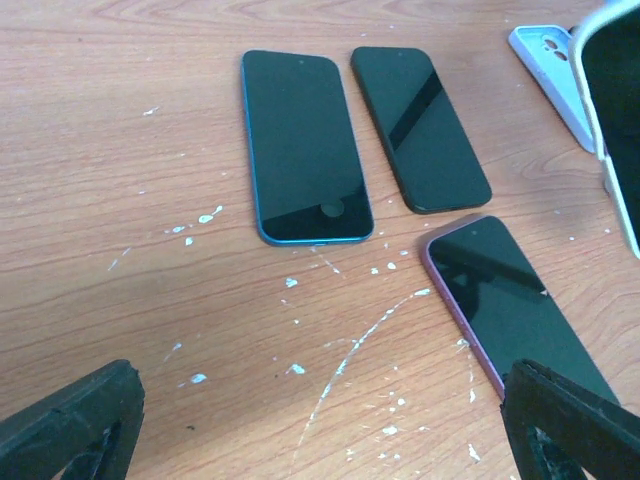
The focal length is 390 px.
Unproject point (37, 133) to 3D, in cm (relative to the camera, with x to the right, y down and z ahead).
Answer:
(-15.4, -5.9, 21.3)

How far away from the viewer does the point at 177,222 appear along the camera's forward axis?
8.41 inches

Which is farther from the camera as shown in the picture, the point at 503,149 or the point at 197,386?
the point at 503,149

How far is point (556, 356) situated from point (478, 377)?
5.5cm

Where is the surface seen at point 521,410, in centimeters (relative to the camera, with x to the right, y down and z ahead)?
(4.5, 3.7, 8.6)

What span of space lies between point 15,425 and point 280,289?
154mm

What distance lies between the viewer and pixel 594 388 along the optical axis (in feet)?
0.77

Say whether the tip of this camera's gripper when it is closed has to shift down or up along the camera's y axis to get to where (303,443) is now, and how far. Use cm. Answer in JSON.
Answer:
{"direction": "down", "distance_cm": 6.1}

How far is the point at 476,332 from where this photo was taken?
0.23 metres

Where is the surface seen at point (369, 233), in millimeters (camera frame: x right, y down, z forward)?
(32, -5, 238)

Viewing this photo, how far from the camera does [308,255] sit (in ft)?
0.74

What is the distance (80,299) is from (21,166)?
8.1 centimetres

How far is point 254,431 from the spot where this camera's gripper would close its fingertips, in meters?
0.11

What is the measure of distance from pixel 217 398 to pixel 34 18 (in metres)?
0.26

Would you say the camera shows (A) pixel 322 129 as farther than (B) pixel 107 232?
Yes

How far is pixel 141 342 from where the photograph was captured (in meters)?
0.18

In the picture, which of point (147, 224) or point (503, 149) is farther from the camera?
point (503, 149)

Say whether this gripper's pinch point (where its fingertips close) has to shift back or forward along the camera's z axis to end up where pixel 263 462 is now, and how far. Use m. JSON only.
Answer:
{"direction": "forward", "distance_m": 0.081}

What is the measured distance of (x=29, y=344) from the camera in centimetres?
17.0

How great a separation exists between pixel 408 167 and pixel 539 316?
0.417ft

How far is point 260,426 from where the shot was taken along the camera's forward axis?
0.18 m

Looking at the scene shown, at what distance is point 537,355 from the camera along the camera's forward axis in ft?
0.76

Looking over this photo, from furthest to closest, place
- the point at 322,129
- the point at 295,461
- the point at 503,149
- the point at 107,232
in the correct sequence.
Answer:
the point at 503,149 > the point at 322,129 > the point at 107,232 > the point at 295,461

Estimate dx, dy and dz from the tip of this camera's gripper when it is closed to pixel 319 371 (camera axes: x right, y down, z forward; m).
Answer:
(0.000, 0.032, 0.106)

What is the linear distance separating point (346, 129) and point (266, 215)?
0.293 feet

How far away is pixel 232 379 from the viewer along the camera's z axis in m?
0.19

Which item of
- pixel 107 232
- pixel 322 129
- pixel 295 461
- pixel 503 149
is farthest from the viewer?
pixel 503 149
